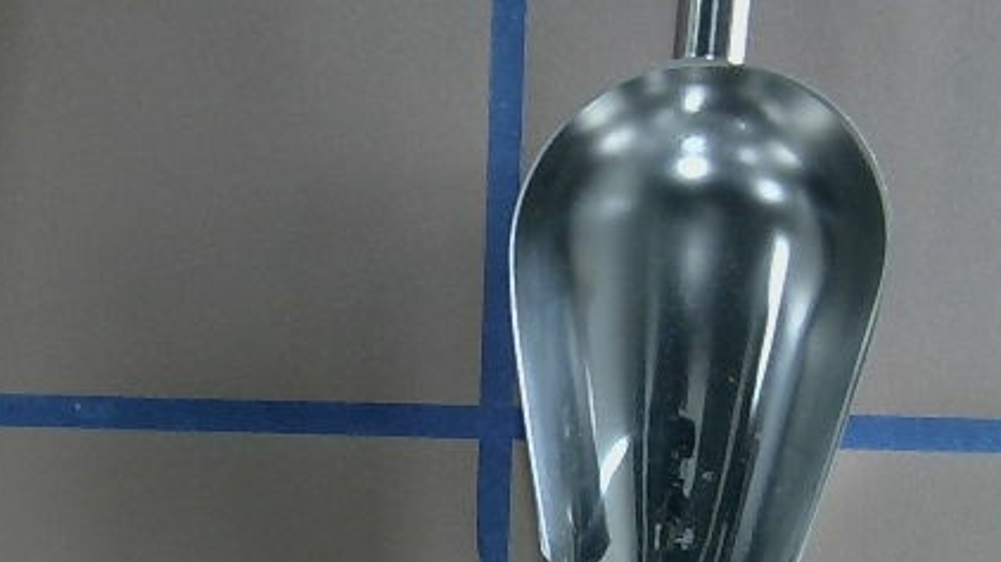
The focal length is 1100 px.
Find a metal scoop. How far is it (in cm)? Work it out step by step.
Location: (700, 231)
Edge pixels: (518, 212), (883, 212)
Size in pixels = 883 - 518 = 365 px
Real size ≈ 9.4 cm
Depth = focal length · real size / size in pixels = 1100 · 9.4 / 365 = 28.3 cm
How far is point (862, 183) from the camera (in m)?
0.281
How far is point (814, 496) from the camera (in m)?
0.300
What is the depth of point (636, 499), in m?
0.309
